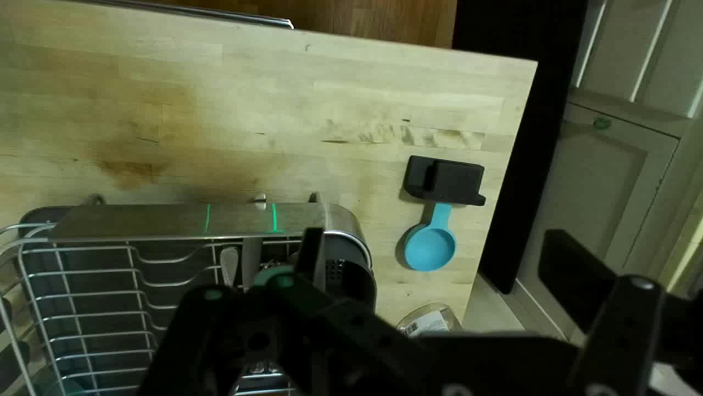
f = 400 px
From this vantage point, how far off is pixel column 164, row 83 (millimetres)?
432 mm.
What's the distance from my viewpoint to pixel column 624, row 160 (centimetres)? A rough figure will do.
82 cm.
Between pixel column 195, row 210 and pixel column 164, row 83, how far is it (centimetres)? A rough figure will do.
14 cm.
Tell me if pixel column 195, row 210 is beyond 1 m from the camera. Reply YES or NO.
NO.
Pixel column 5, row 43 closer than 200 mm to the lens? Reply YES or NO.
NO.
